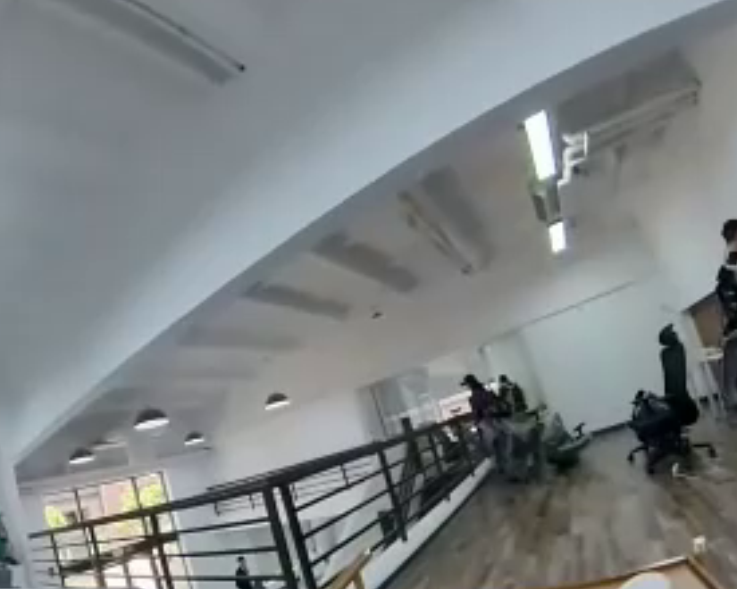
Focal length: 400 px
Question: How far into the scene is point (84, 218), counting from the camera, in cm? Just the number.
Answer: 310.2

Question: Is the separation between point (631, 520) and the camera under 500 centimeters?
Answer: yep

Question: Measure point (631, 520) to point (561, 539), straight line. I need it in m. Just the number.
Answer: 0.506

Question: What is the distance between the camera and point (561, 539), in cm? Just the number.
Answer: 248.5

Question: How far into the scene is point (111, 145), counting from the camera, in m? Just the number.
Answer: 2.685

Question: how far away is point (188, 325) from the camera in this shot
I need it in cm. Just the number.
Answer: 260.0

